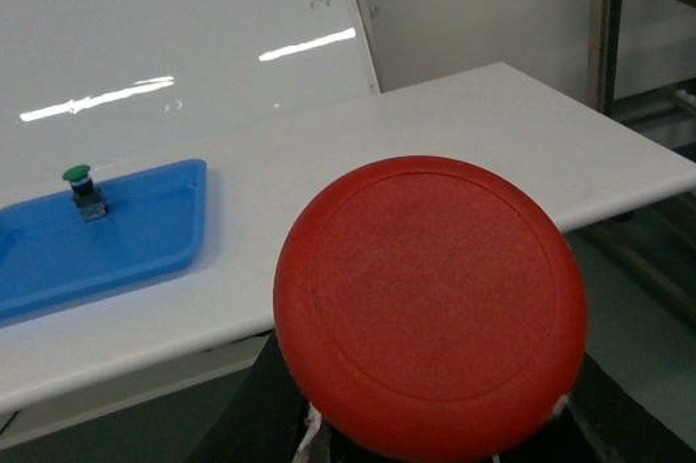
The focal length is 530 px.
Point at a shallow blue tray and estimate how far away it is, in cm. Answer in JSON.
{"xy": [34, 257], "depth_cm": 68.9}
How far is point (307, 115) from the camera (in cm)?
96.0
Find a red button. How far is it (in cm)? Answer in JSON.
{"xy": [431, 309], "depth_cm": 6.3}
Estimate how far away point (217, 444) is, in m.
0.061
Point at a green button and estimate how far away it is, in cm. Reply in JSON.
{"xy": [77, 172], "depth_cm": 71.8}
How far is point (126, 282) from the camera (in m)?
0.590
